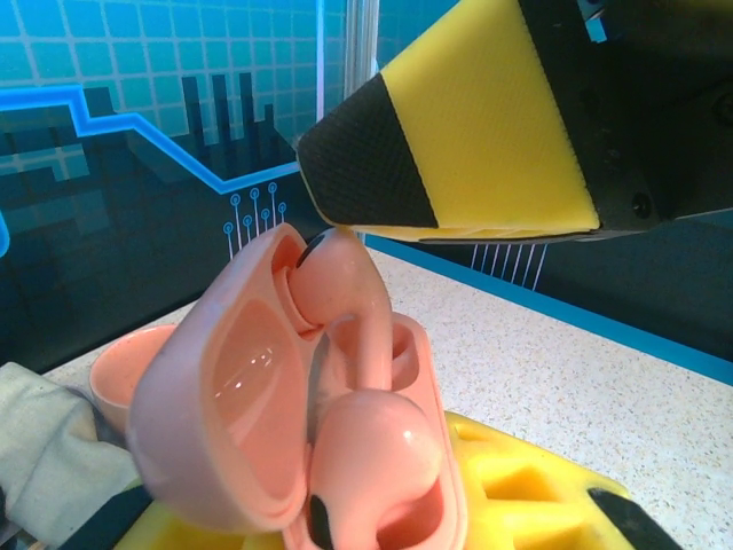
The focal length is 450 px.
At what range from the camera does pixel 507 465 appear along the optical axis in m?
0.073

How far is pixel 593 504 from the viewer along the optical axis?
6.3cm

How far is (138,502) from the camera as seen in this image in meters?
0.066

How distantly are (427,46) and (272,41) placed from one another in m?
0.621

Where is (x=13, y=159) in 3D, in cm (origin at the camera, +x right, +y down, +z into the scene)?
(-33.7, -10.9, 42.1)

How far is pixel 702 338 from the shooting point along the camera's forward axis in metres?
0.604

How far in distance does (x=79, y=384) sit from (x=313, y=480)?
533mm

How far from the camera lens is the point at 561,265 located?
0.686 metres

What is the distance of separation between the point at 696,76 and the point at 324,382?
0.092 m

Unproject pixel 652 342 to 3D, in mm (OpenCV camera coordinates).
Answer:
(406, 96, 628)

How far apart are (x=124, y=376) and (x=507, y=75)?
0.461m

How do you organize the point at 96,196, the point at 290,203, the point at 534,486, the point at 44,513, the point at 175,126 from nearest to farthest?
the point at 534,486 < the point at 44,513 < the point at 96,196 < the point at 175,126 < the point at 290,203

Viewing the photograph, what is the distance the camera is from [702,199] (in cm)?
9.2

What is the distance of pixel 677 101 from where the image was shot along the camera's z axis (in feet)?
0.297

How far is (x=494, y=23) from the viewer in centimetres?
8.2

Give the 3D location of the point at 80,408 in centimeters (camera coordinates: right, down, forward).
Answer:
(-25.9, 12.1, 40.0)

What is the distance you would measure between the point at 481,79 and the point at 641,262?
25.45 inches

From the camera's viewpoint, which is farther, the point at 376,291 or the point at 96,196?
the point at 96,196

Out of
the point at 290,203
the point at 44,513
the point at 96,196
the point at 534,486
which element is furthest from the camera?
the point at 290,203

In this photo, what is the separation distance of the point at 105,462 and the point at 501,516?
39.1cm

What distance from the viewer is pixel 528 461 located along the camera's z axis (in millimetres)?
73

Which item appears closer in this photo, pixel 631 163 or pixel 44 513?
pixel 631 163

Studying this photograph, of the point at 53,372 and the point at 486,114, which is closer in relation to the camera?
the point at 486,114
